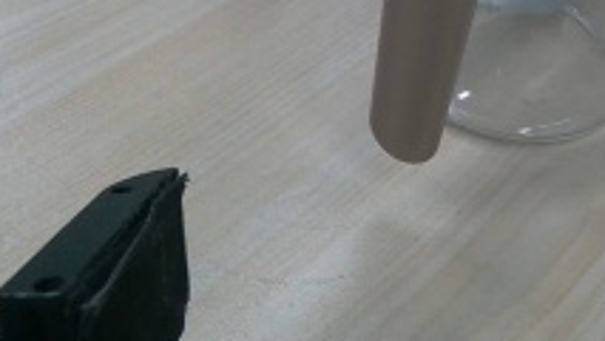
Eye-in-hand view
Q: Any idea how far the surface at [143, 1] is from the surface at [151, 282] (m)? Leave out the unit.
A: 0.153
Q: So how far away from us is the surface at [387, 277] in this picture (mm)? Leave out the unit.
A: 149
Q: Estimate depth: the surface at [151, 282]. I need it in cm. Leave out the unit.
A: 8.6
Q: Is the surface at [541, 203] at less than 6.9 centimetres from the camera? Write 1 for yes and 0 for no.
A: 0
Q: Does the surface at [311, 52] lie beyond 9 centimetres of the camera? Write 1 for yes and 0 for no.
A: 1
